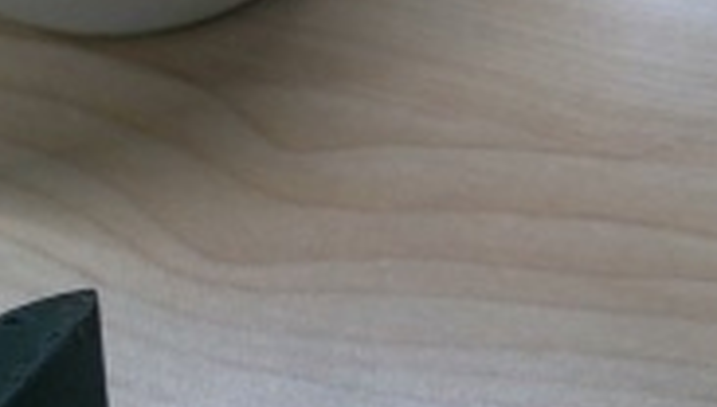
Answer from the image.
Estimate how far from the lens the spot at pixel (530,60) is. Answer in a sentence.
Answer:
The camera sees the spot at pixel (530,60) at a depth of 16.1 cm.
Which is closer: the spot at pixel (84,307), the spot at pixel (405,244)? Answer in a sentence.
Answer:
Between the spot at pixel (405,244) and the spot at pixel (84,307), the nearer to the camera turns out to be the spot at pixel (84,307).
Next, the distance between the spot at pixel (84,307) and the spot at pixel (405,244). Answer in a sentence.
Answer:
Between the spot at pixel (84,307) and the spot at pixel (405,244), the distance is 6.2 cm.
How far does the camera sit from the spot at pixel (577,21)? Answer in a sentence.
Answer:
From the viewpoint of this photo, the spot at pixel (577,21) is 16.8 cm away.
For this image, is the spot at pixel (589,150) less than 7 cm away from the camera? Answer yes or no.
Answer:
No
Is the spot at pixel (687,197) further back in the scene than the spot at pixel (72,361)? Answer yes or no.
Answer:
Yes
